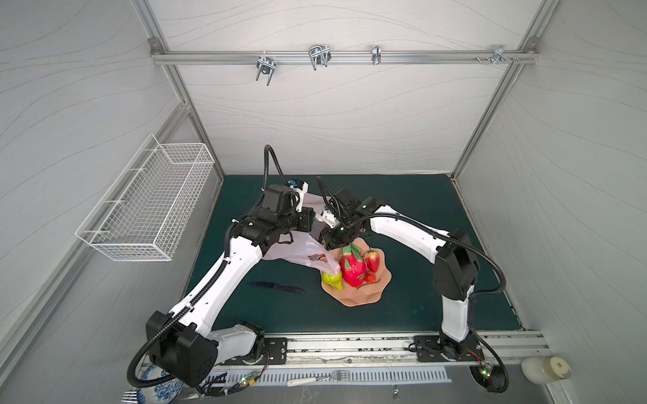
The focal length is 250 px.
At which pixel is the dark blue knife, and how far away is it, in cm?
(284, 288), 88.7 cm
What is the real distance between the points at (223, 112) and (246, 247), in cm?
72.6
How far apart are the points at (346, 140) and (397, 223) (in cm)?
61.5
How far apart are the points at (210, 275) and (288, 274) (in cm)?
43.0
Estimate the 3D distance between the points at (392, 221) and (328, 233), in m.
0.227
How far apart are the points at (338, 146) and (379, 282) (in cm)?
62.6
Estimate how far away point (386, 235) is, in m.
0.622
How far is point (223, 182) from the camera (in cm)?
122.7
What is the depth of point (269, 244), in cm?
53.6
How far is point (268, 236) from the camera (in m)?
0.531
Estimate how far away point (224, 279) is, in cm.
45.7
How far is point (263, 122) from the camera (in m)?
1.048
